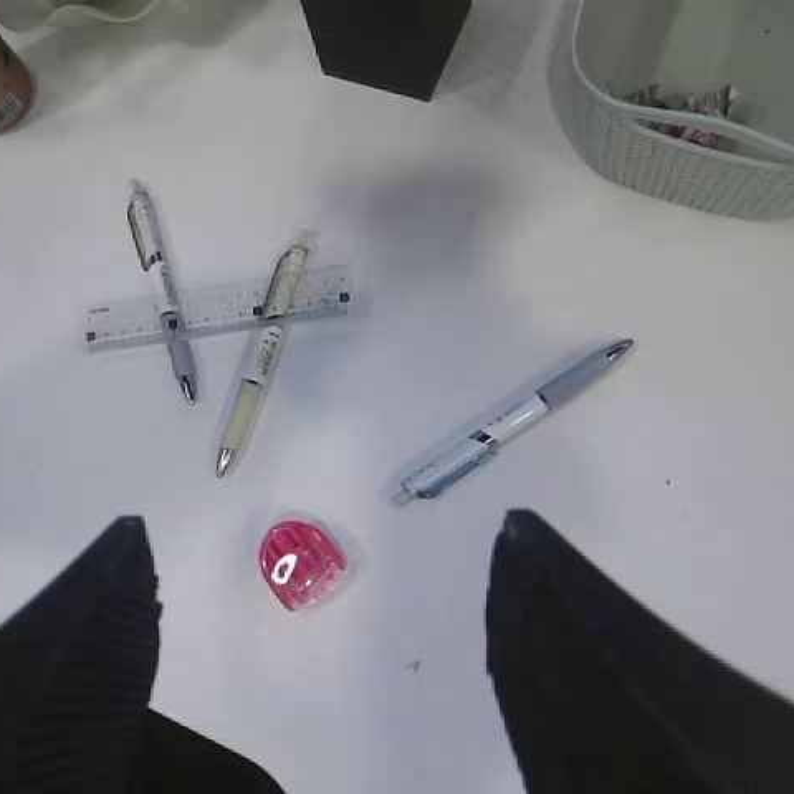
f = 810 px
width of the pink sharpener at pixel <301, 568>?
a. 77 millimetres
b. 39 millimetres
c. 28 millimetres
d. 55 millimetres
b.
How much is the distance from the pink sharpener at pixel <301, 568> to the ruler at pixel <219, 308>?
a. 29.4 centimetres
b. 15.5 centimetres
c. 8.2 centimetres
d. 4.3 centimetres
b.
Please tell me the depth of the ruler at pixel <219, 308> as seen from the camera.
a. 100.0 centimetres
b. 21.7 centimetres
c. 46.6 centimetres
c.
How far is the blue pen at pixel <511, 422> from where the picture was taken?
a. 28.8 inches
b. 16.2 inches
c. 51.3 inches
b.
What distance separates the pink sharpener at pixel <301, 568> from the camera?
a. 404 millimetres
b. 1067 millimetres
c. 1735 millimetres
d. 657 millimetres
a.
